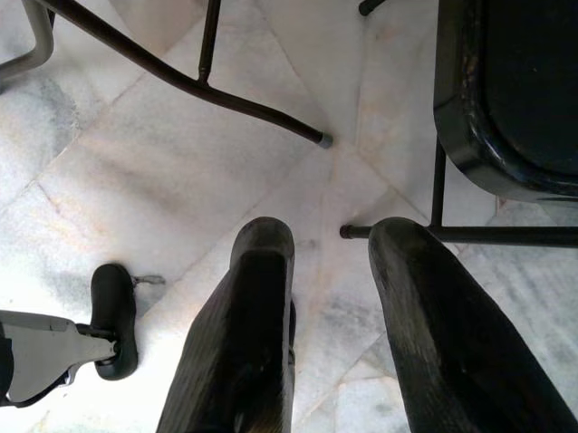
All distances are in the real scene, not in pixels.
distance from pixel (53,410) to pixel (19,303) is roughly 7.5 in
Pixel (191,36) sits 24.9 in from the camera.
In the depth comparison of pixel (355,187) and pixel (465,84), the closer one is pixel (465,84).
